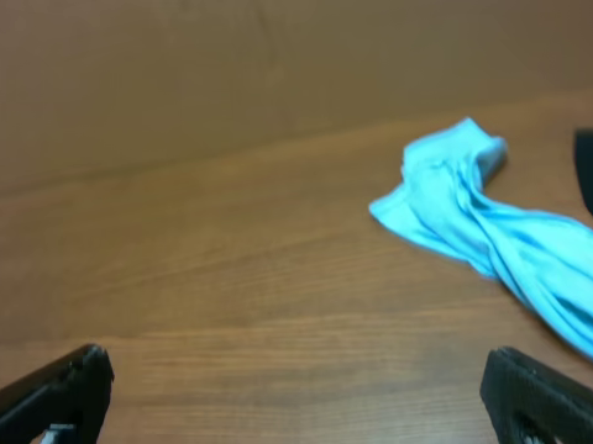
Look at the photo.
### Need depth of pixel (x=489, y=267) from the camera. Use metres.
Approximately 0.397m.

### In this picture, how far from the camera is pixel (x=167, y=107) in metres?
Estimated at 0.672m.

### Camera-to-pixel (x=387, y=249) range in metres?
Depth: 0.455m.

### Kindly provide the distance between pixel (x=489, y=267) and pixel (x=274, y=296). Use metres.
My estimate is 0.225m.

### Need depth of pixel (x=274, y=296) from the camera. Use metres.
Its depth is about 0.446m.

### Given 1m, is pixel (x=549, y=139) nearer the camera than that? (Y/N)
Y

### Under 0.4m from the camera, pixel (x=402, y=178)? (Y/N)
N

